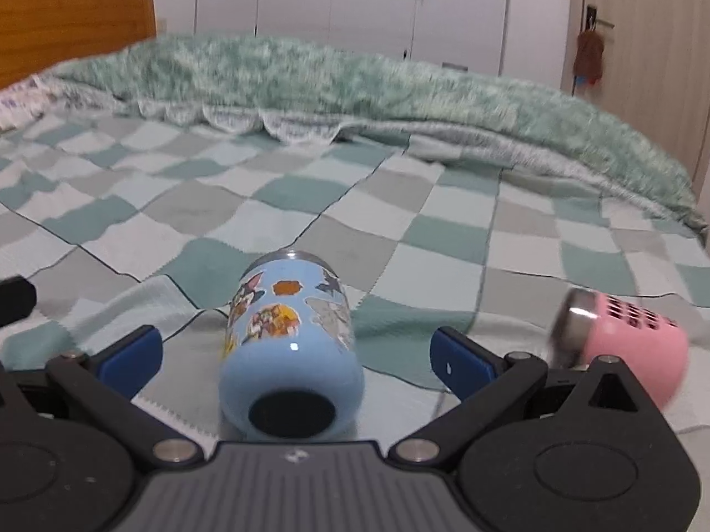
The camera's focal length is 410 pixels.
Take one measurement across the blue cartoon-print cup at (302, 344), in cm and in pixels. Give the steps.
Actual size ~ 7.1 cm
Edges: (224, 344), (353, 344)
Size in pixels = 353 - 224 = 129 px
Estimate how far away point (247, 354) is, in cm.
20.2
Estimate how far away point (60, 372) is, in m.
0.078
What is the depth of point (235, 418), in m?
0.210
